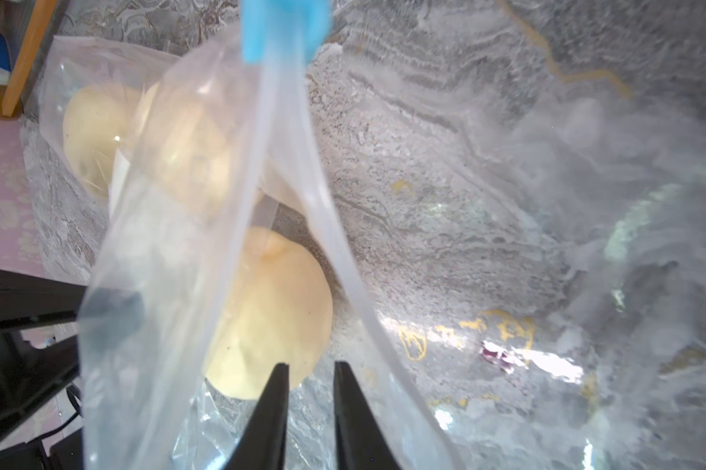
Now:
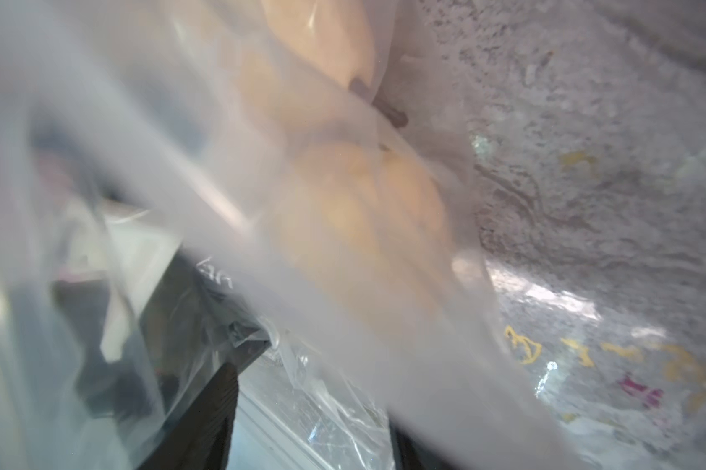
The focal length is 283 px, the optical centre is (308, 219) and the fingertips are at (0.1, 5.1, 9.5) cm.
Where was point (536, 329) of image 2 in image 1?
[418, 323]
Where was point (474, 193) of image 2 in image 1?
[352, 221]
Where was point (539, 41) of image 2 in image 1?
[360, 118]
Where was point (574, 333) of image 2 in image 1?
[440, 318]
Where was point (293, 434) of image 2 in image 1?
out of view
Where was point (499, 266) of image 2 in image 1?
[380, 275]
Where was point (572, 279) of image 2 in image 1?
[425, 273]
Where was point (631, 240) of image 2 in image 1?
[445, 234]
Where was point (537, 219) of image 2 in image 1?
[392, 232]
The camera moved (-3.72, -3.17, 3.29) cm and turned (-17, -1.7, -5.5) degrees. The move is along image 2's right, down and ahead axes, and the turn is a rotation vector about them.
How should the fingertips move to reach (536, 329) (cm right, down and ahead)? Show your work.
Match in image 1: (418, 323)
Lens distortion: small
With the camera's turn undone = (418, 323) rotated by (17, 1.7, 5.5) degrees = (414, 245)
Parallax in x = 414 − 536 = -122 px
Pixels from centre = 414 − 308 = 106 px
Depth = (focal length × move right − pixels from centre × move ahead) / parallax = (283 × (-3.72) − 106 × 3.29) / (-122) = (-1052.76 − 348.74) / (-122) = -1401.5 / (-122) = 11.5 cm
Right of the camera ≈ 9.3 cm
Down from the camera ≈ 4.2 cm
From the fingertips = (right, down, depth) − fingertips = (9.3, 4.2, 11.5) − (0.1, 5.1, 9.5) = (9.2, -0.9, 2.0) cm
Between the fingers? no
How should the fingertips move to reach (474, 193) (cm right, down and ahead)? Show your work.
Match in image 1: (352, 221)
Lens distortion: small
With the camera's turn undone = (352, 221) rotated by (17, 1.7, 5.5) degrees = (366, 140)
Parallax in x = 366 − 474 = -108 px
Pixels from centre = 366 − 308 = 58 px
Depth = (focal length × move right − pixels from centre × move ahead) / parallax = (283 × (-3.72) − 58 × 3.29) / (-108) = (-1052.76 − 190.82) / (-108) = -1243.58 / (-108) = 11.5 cm
Right of the camera = (x − centre x) × depth / focal length = (474 − 308) × 11.5 / 283 = 6.7 cm
Down from the camera = (y − centre y) × depth / focal length = (193 − 219) × 11.5 / 283 = -1.1 cm
From the fingertips = (right, down, depth) − fingertips = (6.7, -1.1, 11.5) − (0.1, 5.1, 9.5) = (6.6, -6.2, 2.0) cm
Between the fingers? no
